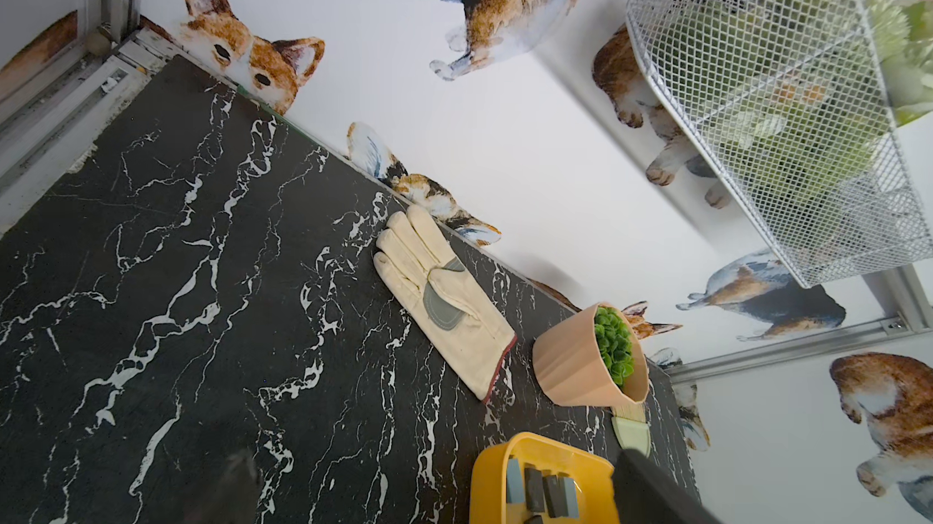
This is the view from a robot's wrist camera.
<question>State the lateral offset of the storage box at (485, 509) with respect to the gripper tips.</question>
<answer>1.9 inches right</answer>
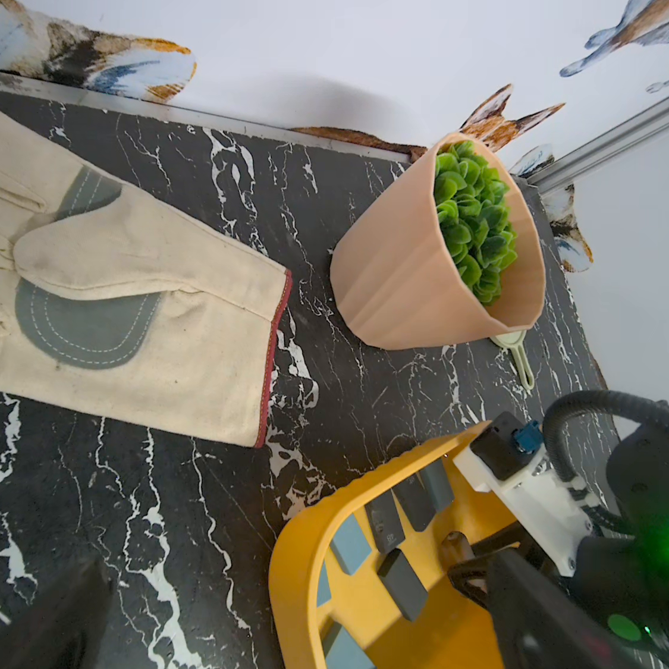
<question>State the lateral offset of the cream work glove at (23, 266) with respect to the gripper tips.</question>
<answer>5.6 inches left</answer>
